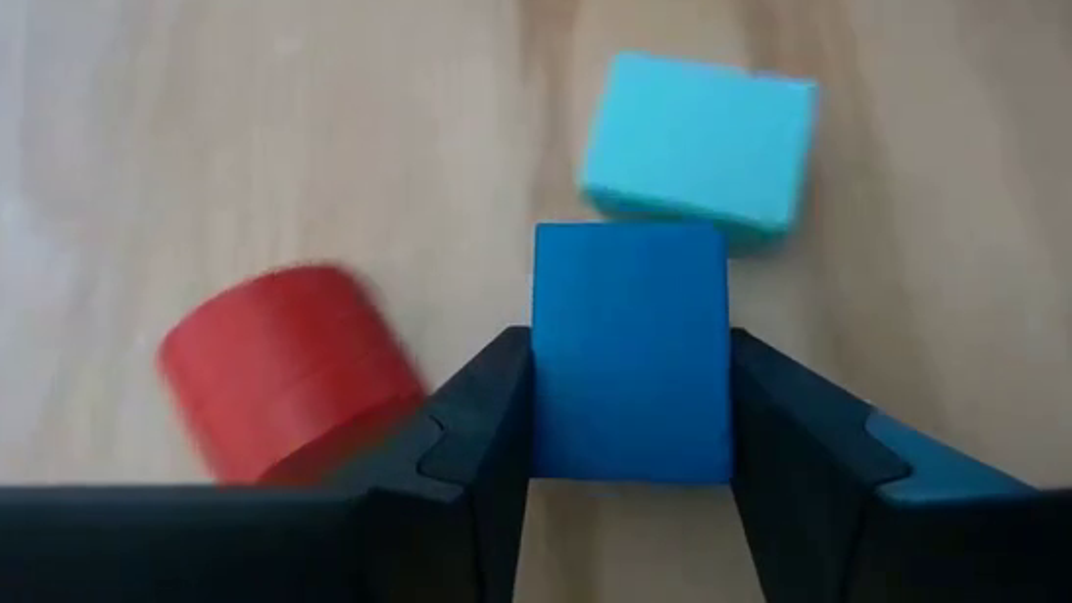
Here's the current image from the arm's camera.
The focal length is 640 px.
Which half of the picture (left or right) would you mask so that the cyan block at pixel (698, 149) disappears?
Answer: right
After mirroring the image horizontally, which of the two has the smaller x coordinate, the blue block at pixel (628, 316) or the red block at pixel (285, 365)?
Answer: the blue block
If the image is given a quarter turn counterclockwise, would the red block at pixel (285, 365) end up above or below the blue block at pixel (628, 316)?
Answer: below
